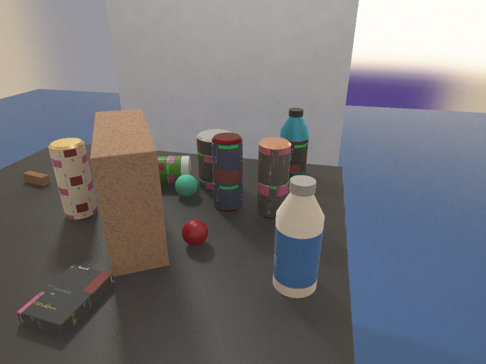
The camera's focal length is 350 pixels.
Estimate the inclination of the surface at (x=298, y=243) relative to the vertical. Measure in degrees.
Roughly 0 degrees.
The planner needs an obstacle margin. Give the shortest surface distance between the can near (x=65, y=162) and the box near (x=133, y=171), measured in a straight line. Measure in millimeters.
Roughly 23 millimetres.
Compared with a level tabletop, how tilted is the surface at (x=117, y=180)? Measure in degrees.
Roughly 90 degrees.
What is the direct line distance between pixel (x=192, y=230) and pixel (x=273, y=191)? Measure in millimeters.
Roughly 152 millimetres.
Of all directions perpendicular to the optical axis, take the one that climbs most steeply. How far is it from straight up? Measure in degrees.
Roughly 26 degrees.
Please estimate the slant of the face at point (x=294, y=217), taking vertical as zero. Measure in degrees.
Roughly 28 degrees.
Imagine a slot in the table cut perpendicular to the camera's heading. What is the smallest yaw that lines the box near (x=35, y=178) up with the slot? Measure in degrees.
Roughly 23 degrees.
